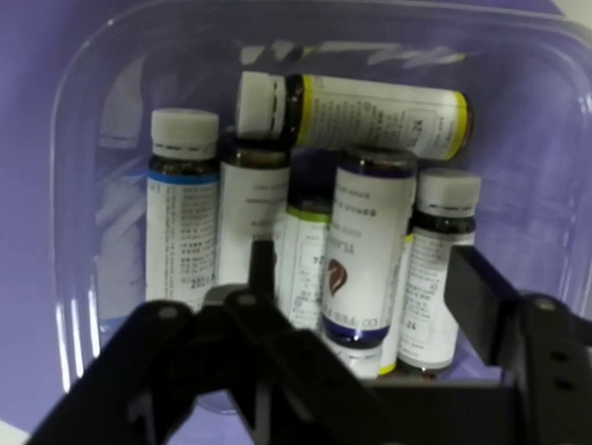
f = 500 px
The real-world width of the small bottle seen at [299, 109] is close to 20 millimetres.
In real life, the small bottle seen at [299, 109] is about 77 millimetres long.
